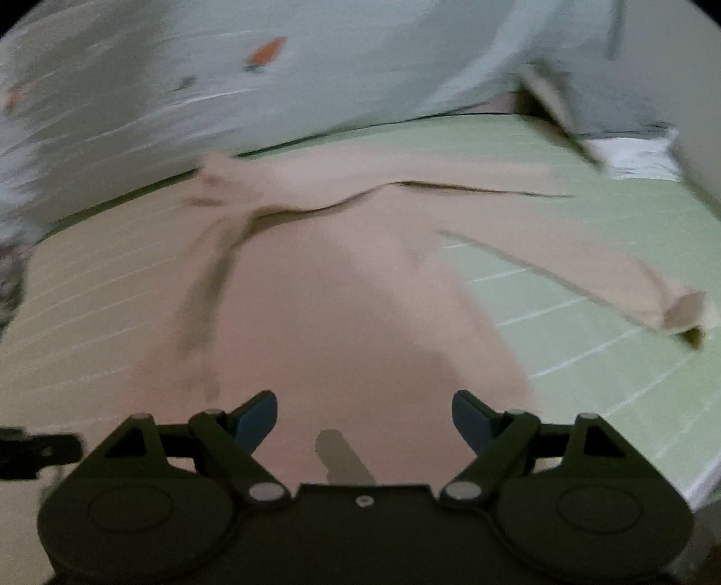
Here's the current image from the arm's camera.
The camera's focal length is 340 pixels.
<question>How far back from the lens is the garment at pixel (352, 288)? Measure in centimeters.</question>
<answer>Approximately 25.6 cm</answer>
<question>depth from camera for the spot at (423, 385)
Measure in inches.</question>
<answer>Approximately 7.8 in</answer>
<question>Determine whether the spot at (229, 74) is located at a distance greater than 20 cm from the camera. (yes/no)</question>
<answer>Yes</answer>
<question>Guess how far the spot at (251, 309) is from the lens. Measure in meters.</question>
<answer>Approximately 0.247 m</answer>
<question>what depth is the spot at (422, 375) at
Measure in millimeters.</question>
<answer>Approximately 203 mm</answer>
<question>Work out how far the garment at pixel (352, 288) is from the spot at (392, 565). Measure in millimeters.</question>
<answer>Approximately 225 mm</answer>
